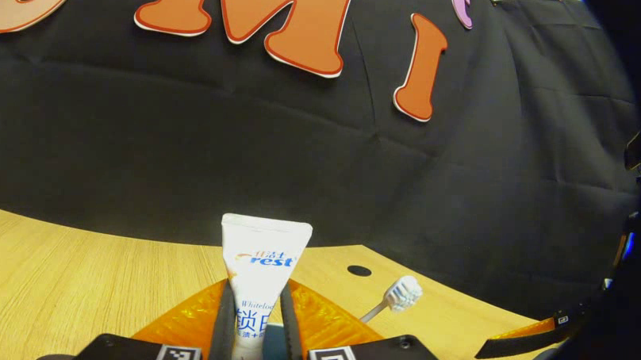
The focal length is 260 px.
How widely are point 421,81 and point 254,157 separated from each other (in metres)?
0.501

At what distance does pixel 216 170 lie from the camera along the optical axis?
414mm

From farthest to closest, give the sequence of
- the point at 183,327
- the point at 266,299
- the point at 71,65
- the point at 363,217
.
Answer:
1. the point at 363,217
2. the point at 71,65
3. the point at 266,299
4. the point at 183,327

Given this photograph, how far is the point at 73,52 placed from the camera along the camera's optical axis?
0.199 m

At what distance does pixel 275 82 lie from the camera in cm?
41.2

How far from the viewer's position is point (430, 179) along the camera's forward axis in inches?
30.17

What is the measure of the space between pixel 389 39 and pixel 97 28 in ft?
1.971

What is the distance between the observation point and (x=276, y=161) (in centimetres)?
47.2

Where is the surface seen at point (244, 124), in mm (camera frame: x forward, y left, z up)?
(412, 128, 110)

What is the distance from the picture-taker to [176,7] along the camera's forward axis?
263mm

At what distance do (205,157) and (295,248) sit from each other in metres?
0.333

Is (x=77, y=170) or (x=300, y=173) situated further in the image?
(x=300, y=173)

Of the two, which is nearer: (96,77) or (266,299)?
(266,299)

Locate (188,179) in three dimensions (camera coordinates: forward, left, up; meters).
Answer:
(0.391, 0.224, -0.001)

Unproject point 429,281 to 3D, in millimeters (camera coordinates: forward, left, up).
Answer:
(660, -344, -340)

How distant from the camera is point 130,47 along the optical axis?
25.6 cm

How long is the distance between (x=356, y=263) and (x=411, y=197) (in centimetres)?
27.2

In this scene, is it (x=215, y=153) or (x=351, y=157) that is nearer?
(x=215, y=153)

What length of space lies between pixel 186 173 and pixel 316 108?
0.280 m

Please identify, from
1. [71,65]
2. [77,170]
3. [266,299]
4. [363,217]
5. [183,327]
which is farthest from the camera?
[363,217]

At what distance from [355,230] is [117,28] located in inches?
27.98

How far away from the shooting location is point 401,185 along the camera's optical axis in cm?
69.1

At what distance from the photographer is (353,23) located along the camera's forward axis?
0.441 m
